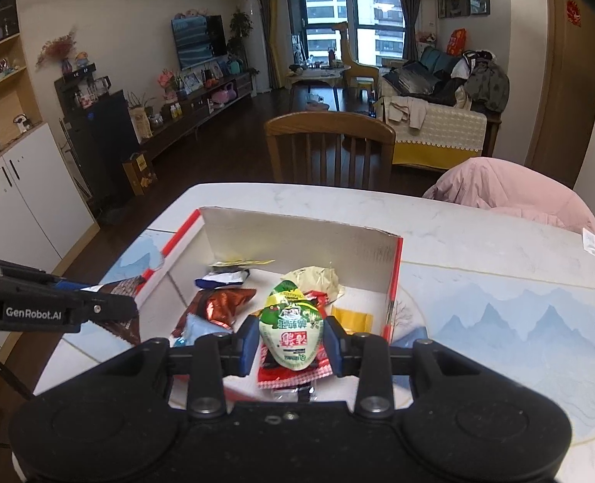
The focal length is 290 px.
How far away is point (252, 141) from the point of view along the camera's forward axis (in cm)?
276.7

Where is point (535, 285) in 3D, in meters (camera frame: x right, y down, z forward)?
(0.410, 0.068, 0.363)

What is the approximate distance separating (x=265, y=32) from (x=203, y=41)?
4.099ft

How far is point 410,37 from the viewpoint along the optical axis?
3486 millimetres

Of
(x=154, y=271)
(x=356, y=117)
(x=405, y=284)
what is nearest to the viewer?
(x=154, y=271)

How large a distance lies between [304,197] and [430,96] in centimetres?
167.1

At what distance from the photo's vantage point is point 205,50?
3.167 metres

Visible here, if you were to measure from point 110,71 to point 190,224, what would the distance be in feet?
9.014

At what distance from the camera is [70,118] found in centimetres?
160.0

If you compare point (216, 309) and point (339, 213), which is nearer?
point (216, 309)

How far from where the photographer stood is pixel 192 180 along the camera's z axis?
2.264 meters

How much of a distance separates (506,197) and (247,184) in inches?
26.16

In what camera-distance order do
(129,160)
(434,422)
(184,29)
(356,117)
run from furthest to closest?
(184,29)
(129,160)
(356,117)
(434,422)

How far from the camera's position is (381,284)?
38.1 cm

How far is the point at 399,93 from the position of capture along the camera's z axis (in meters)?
2.061

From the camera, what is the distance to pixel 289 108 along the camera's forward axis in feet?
11.582

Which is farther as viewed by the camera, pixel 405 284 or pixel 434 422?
pixel 405 284

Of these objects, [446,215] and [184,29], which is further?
[184,29]

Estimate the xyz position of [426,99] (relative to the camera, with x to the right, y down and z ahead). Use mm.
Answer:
(873, -974, 1643)

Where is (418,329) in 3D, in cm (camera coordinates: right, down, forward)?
(16.0, 11.5, 34.3)

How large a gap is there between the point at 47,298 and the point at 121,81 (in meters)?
3.034

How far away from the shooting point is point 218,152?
2.645m

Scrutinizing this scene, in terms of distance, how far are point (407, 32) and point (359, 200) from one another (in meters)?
4.718
